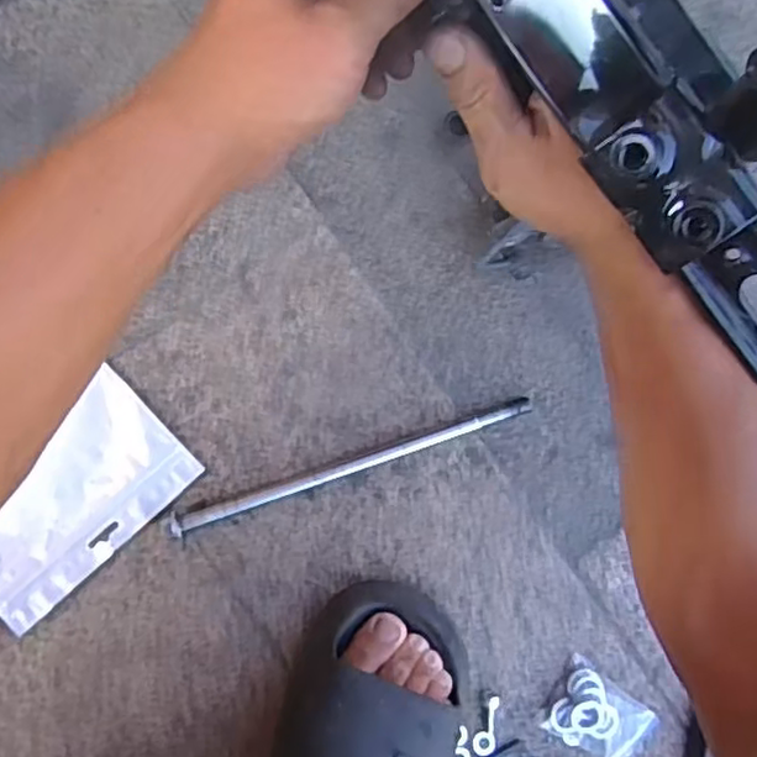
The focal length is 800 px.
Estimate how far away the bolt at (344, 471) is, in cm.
56.2
